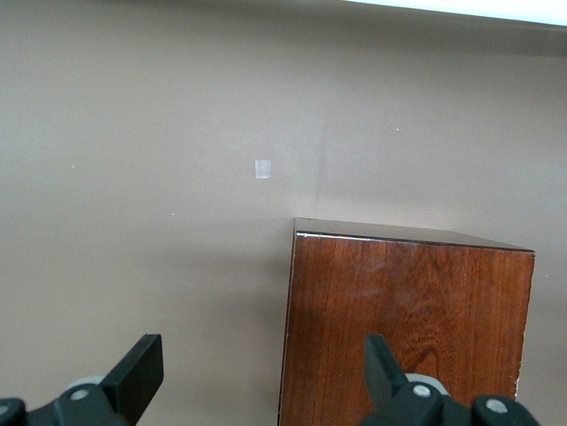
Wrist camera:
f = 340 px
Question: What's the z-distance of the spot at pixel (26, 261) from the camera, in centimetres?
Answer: 57.6 centimetres

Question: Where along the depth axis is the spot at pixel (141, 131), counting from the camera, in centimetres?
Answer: 56.4 centimetres

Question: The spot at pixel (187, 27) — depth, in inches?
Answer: 21.7 inches

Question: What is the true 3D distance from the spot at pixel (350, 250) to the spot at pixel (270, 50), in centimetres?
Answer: 37.2 centimetres

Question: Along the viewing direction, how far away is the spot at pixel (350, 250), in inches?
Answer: 14.3 inches

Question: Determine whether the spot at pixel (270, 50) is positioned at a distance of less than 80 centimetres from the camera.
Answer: yes

